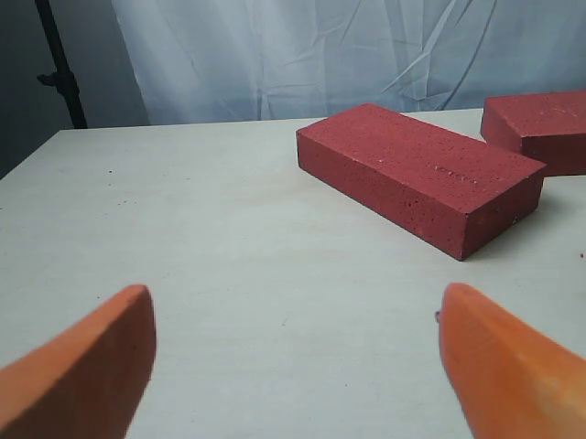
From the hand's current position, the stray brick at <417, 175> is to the right.
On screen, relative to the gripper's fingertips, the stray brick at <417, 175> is higher.
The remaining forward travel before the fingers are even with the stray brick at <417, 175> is 309 mm.
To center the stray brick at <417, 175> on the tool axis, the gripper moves 118 mm to the right and 57 mm down.
